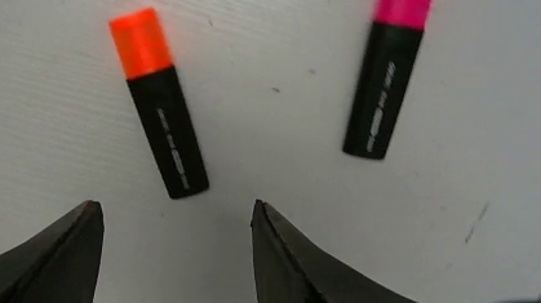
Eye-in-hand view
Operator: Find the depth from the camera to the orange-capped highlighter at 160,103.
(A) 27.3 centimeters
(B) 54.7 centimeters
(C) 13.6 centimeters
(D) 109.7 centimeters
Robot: A
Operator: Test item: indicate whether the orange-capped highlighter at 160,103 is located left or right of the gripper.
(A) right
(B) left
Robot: B
